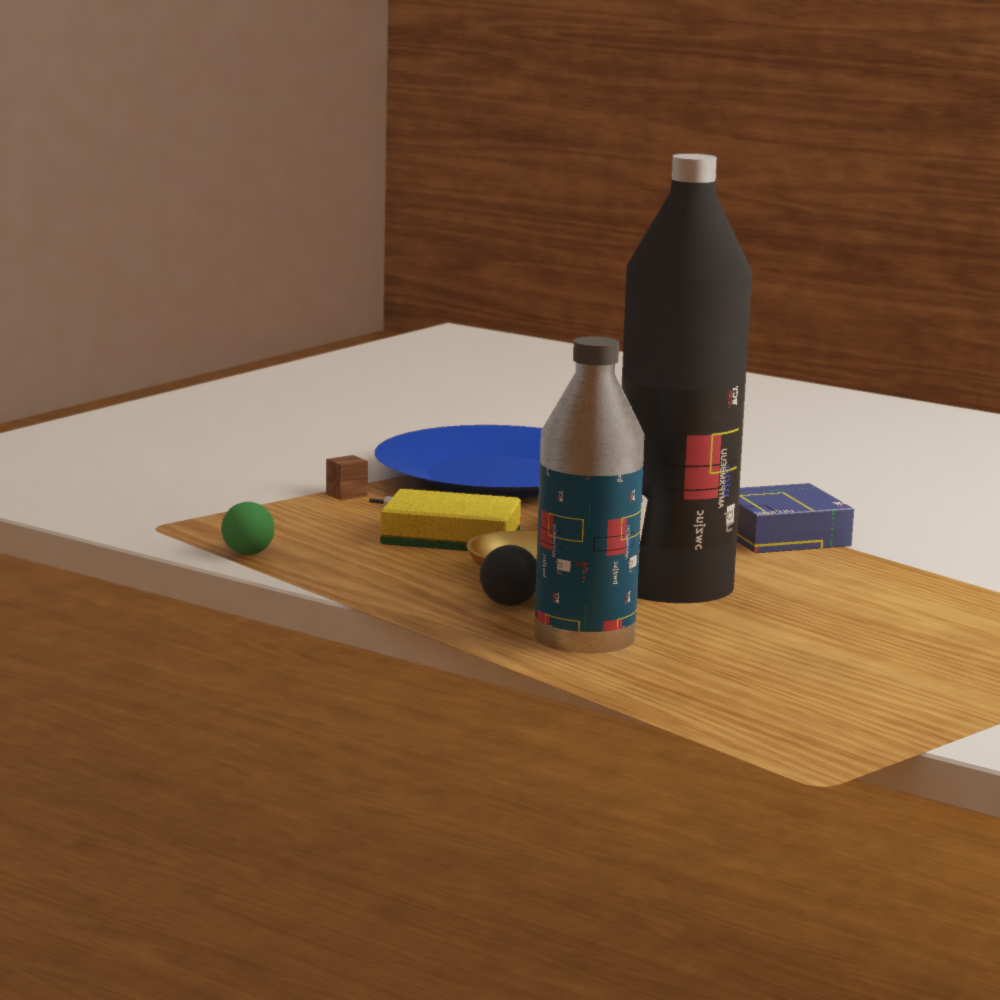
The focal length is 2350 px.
The physical length of the bottle at x=589, y=510 comes to roughly 0.2 meters.
